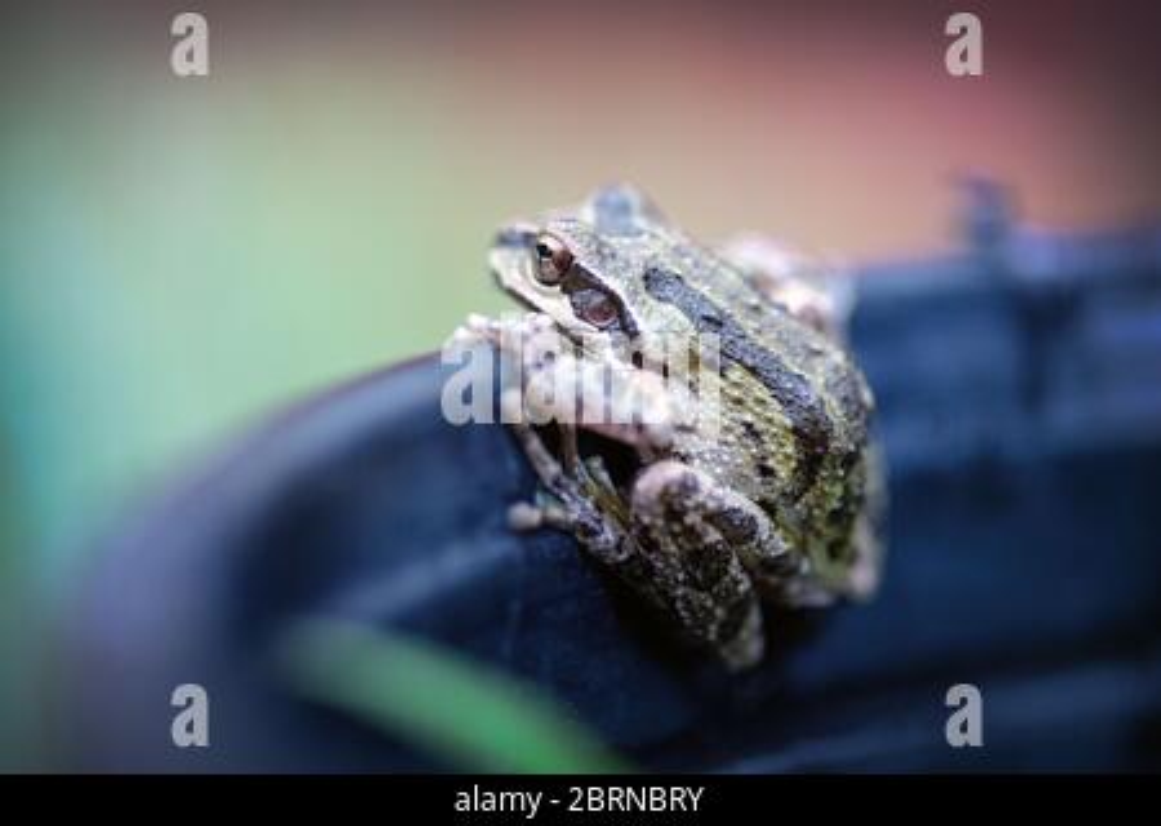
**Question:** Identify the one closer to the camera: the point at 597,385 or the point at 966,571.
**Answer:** The point at 597,385.

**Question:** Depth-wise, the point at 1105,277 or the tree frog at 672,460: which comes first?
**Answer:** The tree frog at 672,460.

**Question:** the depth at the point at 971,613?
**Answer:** 15.5 centimeters.

